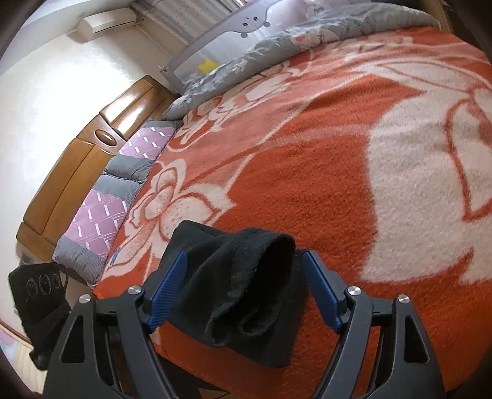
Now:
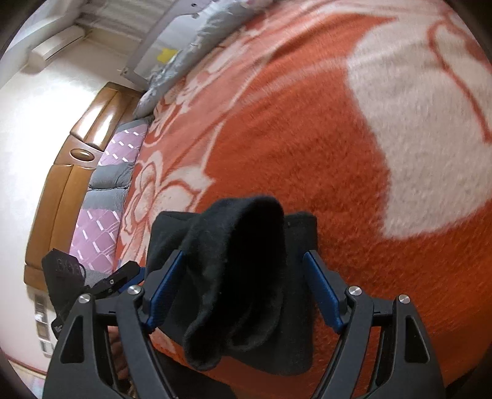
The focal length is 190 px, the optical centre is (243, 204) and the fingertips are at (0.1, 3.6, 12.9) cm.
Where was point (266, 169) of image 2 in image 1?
[284, 209]
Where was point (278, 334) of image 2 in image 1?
[272, 332]
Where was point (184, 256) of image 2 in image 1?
[215, 262]
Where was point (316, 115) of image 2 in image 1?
[333, 174]
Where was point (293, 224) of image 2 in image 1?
[298, 256]
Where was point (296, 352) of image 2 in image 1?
[281, 350]
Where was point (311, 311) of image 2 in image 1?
[296, 323]
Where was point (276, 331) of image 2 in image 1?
[271, 328]
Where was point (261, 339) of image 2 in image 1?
[261, 331]
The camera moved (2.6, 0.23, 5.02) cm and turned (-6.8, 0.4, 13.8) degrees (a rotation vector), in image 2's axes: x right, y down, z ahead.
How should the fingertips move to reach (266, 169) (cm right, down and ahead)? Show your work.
Match in image 1: (284, 209)
Lens distortion: small
Corrected for the turn = (284, 209) rotated by (6.8, -0.4, -13.8) degrees = (280, 177)
Disparity in x = 280 - 266 = 14 px
Pixels from centre = 280 - 243 = 37 px
Depth = (focal length * move right - pixels from centre * move ahead) / disparity = (190 * 2.6 - 37 * 5.02) / 14 = (494 - 185.74) / 14 = 308.26 / 14 = 22.0 cm
Right of the camera = (x - centre x) * depth / focal length = (266 - 243) * 22.0 / 190 = 2.7 cm
Down from the camera = (y - centre y) * depth / focal length = (169 - 204) * 22.0 / 190 = -4.1 cm
From the fingertips = (right, down, depth) - fingertips = (2.7, -4.1, 22.0) - (0.1, 3.6, 12.9) = (2.6, -7.7, 9.1) cm
Is that point where the fingertips would close? no
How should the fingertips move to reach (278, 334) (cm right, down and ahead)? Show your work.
Match in image 1: (272, 332)
Lens distortion: too large to triangulate
Depth: about 12.1 cm
Right of the camera: about 2.7 cm
Down from the camera: about 10.2 cm
From the fingertips = (right, down, depth) - fingertips = (2.7, 10.2, 12.1) - (0.1, 3.6, 12.9) = (2.6, 6.6, -0.8) cm
Is that point where the fingertips would close? no
